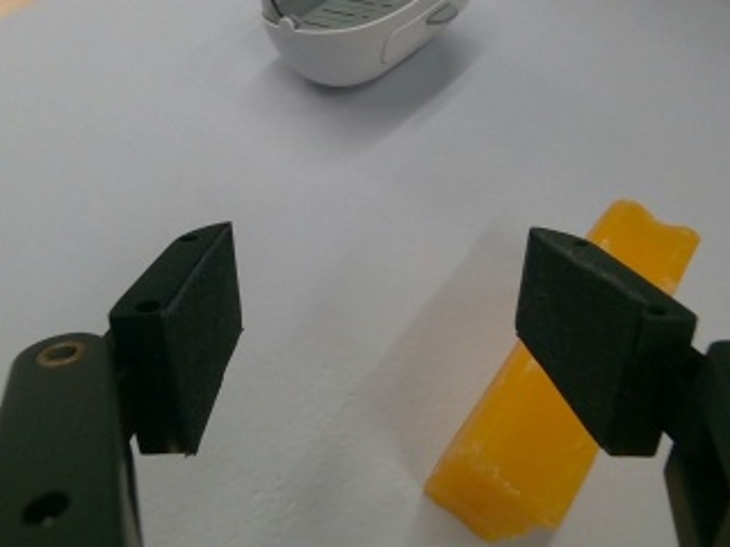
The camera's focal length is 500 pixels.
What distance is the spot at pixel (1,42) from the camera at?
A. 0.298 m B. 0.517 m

A.

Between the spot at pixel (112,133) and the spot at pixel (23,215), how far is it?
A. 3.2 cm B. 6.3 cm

B.

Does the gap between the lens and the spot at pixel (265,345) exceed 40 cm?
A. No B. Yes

A.

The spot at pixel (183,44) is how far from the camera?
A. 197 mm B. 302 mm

B.

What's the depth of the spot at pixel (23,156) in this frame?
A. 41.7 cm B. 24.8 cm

B.

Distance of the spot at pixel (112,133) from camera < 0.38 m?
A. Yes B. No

A.

